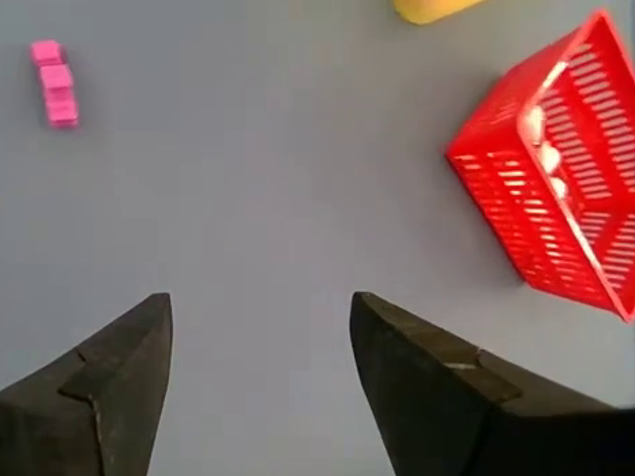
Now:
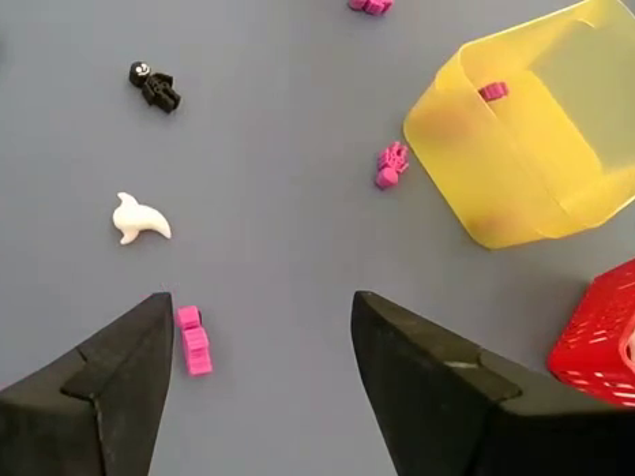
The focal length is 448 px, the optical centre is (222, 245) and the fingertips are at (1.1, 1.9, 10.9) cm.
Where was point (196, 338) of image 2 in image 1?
[56, 76]
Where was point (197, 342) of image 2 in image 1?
[57, 79]
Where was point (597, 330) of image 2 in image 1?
[499, 112]
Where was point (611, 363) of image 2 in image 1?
[506, 140]
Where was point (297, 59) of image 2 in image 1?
out of view
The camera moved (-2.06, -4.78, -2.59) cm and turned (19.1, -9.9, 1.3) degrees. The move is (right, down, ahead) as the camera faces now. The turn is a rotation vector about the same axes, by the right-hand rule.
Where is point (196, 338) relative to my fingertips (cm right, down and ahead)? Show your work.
Match in image 1: (56, 76)
Lens distortion: small
Corrected for the turn = (56, 76) rotated by (-19.1, 9.9, -1.3) degrees = (146, 239)
Disparity in y = 239 - 338 = -99 px
Pixels from centre = 239 - 245 = -6 px
Depth = (focal length × move down - pixels from centre × move ahead) / disparity = (448 × (-4.78) - (-6) × (-2.59)) / (-99) = (-2141.44 - 15.54) / (-99) = -2156.98 / (-99) = 21.8 cm
Right of the camera = (x - centre x) × depth / focal length = (196 - 222) × 21.8 / 448 = -1.3 cm
Down from the camera = (y - centre y) × depth / focal length = (338 - 245) × 21.8 / 448 = 4.5 cm
From the fingertips = (right, down, depth) - fingertips = (-1.3, 4.5, 21.8) - (1.1, 1.9, 10.9) = (-2.4, 2.6, 10.9) cm
Is that point where the fingertips would close? no
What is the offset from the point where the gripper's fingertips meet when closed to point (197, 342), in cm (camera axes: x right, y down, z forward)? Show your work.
Match in image 1: (57, 79)
Lens distortion: small
Corrected for the turn = (57, 79) rotated by (-19.1, 9.9, -1.3) degrees = (146, 242)
Disparity in y = 242 - 342 = -100 px
Pixels from centre = 242 - 245 = -3 px
Depth = (focal length × move down - pixels from centre × move ahead) / disparity = (448 × (-4.78) - (-3) × (-2.59)) / (-100) = (-2141.44 - 7.77) / (-100) = -2149.21 / (-100) = 21.5 cm
Right of the camera = (x - centre x) × depth / focal length = (197 - 222) × 21.5 / 448 = -1.2 cm
Down from the camera = (y - centre y) × depth / focal length = (342 - 245) × 21.5 / 448 = 4.7 cm
From the fingertips = (right, down, depth) - fingertips = (-1.2, 4.7, 21.5) - (1.1, 1.9, 10.9) = (-2.3, 2.8, 10.6) cm
Is that point where the fingertips would close? no
